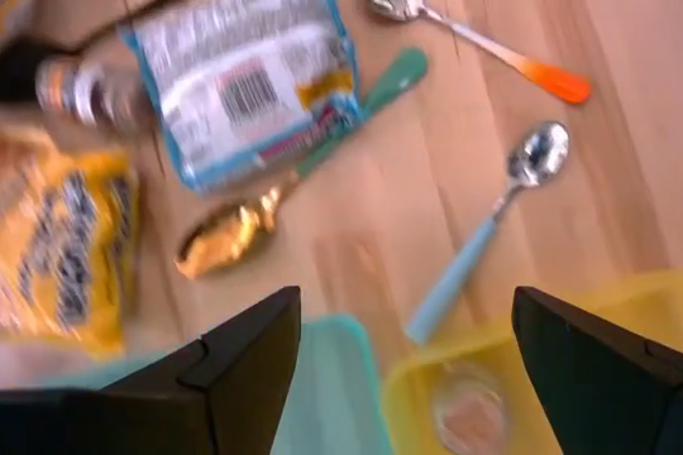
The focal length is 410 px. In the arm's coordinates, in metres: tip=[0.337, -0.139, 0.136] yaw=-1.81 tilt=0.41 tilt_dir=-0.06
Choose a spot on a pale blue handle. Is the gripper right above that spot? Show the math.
Pale blue handle: at (443, 295)
Spot straight below the gripper: (408, 273)
Offset right in the image ≈ 0.022 m
Offset up in the image ≈ -0.013 m
Image right, in the arm's axes = (cos(yaw), sin(yaw)) = (cos(-1.81), sin(-1.81)) = (-0.237, -0.972)
Image up, in the arm's axes = (-sin(yaw), cos(yaw)) = (0.972, -0.237)
Move = offset right × image right + offset up × image up = 0.022 × (-0.237, -0.972) + (-0.013) × (0.972, -0.237) = (-0.018, -0.018) m
Goal = tip + move = (0.337, -0.139) + (-0.018, -0.018) = (0.319, -0.157) m
Distance to move = √((-0.018)² + (-0.018)²) = 0.025 m
Lined up (within 0.02 m)? 0.025 ≥ 0.02, so no
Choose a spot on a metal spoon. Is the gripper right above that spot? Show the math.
Metal spoon: at (536, 158)
Spot straight below the gripper: (408, 273)
Offset right in the image ≈ 0.079 m
Offset up in the image ≈ 0.071 m
Image right, in the arm's axes = (cos(yaw), sin(yaw)) = (cos(-1.81), sin(-1.81)) = (-0.237, -0.972)
Image up, in the arm's axes = (-sin(yaw), cos(yaw)) = (0.972, -0.237)
Move = offset right × image right + offset up × image up = 0.079 × (-0.237, -0.972) + 0.071 × (0.972, -0.237) = (0.050, -0.094) m
Goal = tip + move = (0.337, -0.139) + (0.050, -0.094) = (0.387, -0.233) m
Distance to move = √(0.050² + (-0.094)²) = 0.106 m
Lined up (within 0.02 m)? 0.106 ≥ 0.02, so no
